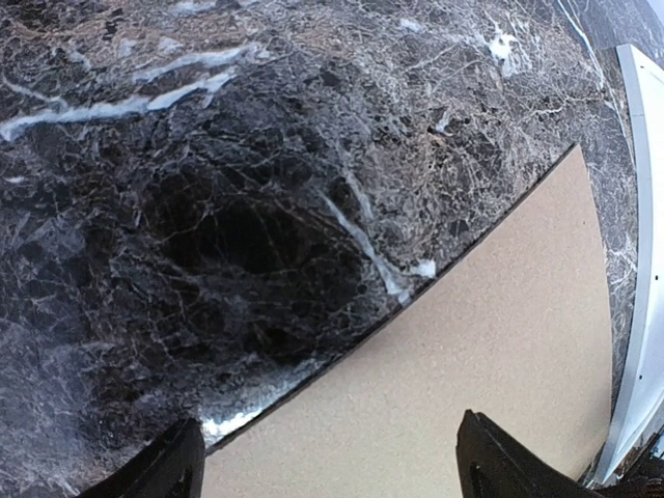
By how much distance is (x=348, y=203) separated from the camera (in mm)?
112

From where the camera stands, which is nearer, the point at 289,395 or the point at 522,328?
the point at 289,395

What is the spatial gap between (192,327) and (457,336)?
0.10 metres

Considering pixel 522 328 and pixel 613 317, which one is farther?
pixel 613 317

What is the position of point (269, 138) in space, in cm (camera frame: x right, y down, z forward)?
(-1.6, -3.3, 10.0)

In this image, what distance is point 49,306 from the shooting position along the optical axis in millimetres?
80

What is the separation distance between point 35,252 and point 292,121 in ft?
0.28

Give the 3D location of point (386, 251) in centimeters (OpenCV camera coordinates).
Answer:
(2.1, 0.1, 11.9)

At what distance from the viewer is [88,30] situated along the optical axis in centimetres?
7.5

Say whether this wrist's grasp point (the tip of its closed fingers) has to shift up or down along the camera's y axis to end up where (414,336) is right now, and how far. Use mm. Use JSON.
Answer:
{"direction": "up", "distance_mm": 22}

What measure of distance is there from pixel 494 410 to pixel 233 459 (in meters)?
0.13

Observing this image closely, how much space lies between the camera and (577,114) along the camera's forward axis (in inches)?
6.40

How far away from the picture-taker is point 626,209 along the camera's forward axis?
19.9cm

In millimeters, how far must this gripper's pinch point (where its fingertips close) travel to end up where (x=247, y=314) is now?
44

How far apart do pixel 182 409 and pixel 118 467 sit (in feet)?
0.11

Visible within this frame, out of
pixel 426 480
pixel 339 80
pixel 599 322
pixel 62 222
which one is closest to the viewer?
pixel 62 222

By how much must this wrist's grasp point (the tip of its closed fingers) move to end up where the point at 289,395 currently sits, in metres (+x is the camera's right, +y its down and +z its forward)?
(-0.013, -0.006, 0.018)

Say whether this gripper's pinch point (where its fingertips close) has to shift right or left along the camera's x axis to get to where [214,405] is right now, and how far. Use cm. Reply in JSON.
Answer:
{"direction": "left", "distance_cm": 3.7}

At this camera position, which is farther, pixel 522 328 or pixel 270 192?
pixel 522 328

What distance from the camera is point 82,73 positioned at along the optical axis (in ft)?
0.25

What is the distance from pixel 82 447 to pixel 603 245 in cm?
28.9

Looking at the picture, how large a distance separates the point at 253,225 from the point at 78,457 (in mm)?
98

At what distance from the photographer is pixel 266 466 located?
0.11 m

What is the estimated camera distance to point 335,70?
4.15 inches

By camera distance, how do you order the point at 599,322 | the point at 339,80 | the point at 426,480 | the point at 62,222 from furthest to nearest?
the point at 599,322, the point at 426,480, the point at 339,80, the point at 62,222

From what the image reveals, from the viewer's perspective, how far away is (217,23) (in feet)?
0.29

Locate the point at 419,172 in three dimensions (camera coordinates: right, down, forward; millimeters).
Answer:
(34, -27, 121)
